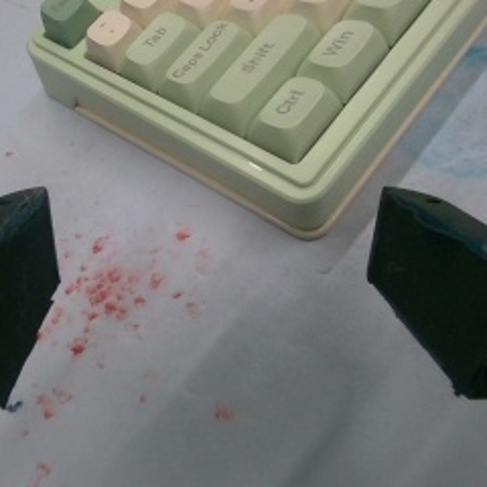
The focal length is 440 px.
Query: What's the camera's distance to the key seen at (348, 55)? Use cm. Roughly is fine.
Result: 12 cm.
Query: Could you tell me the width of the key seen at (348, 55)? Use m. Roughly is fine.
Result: 0.02 m.
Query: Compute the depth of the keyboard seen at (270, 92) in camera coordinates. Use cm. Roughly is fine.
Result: 13 cm.
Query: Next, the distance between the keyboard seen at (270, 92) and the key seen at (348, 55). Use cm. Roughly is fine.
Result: 2 cm.
